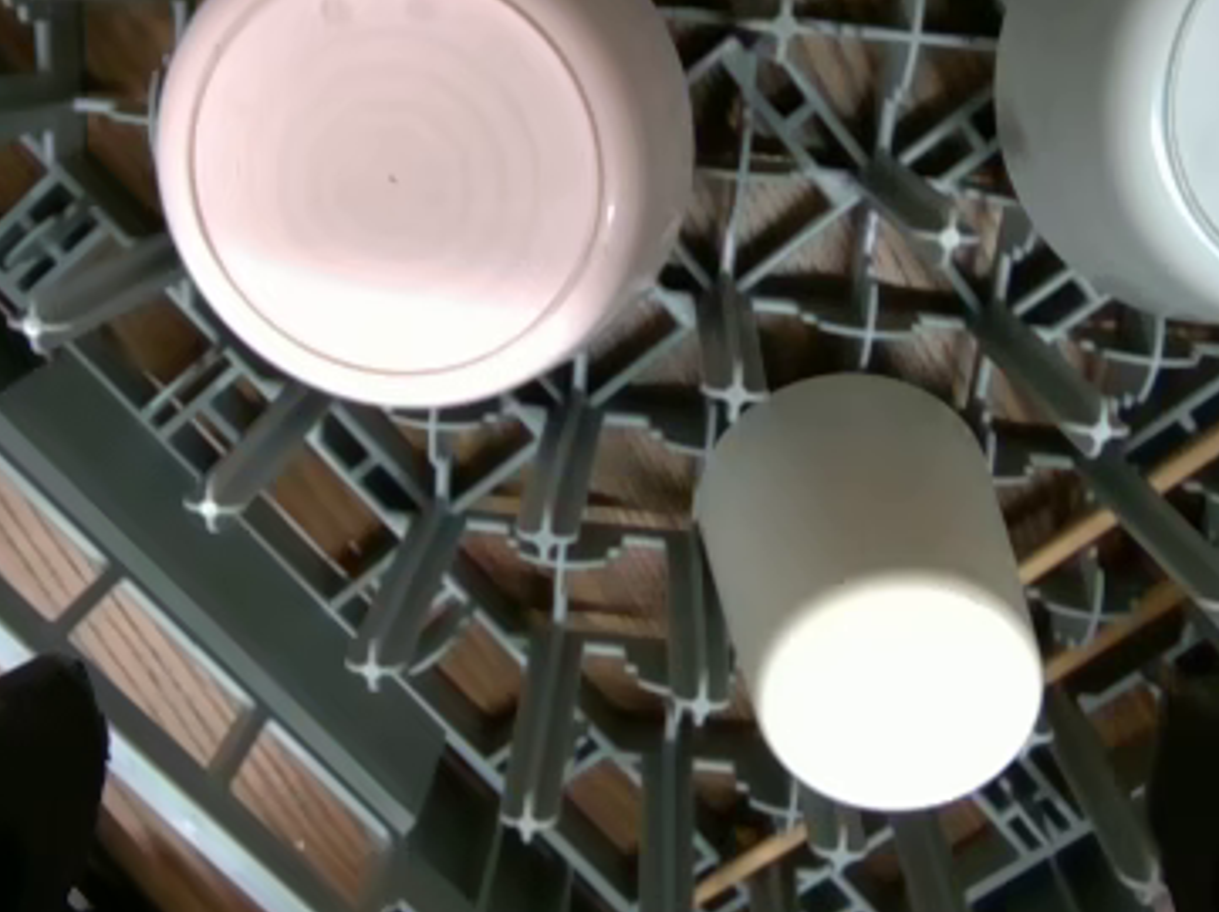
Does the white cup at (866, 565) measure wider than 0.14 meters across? no
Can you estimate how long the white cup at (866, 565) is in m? ~0.10 meters
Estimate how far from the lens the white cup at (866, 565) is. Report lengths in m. ~0.21 meters
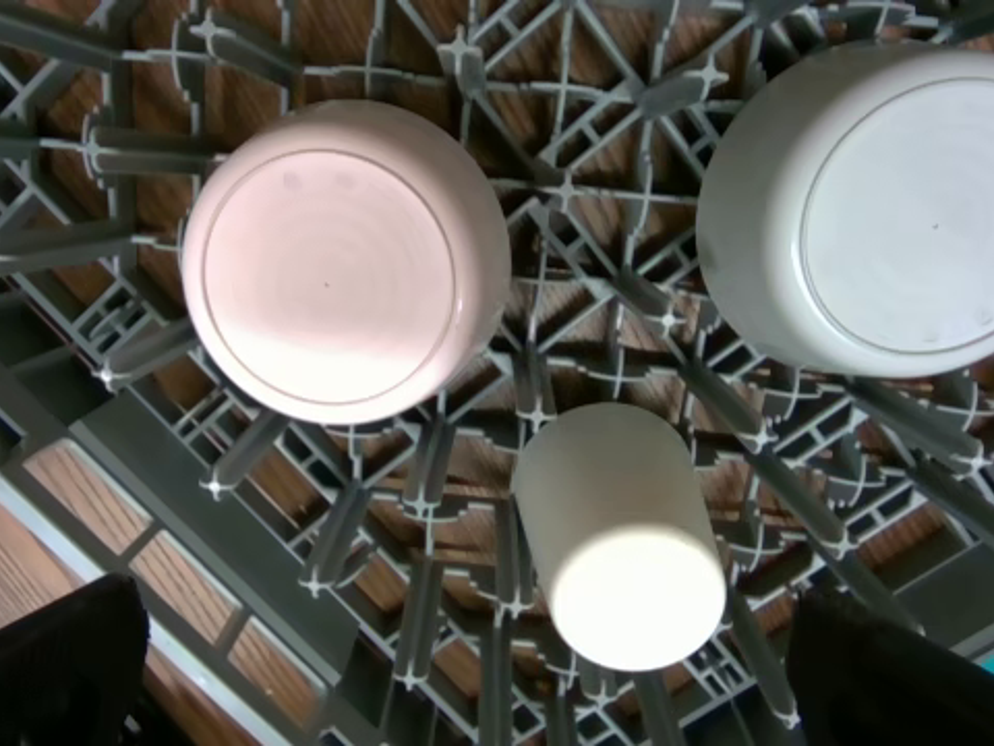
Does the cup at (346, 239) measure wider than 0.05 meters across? yes
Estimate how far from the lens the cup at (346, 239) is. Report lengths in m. ~0.21 meters
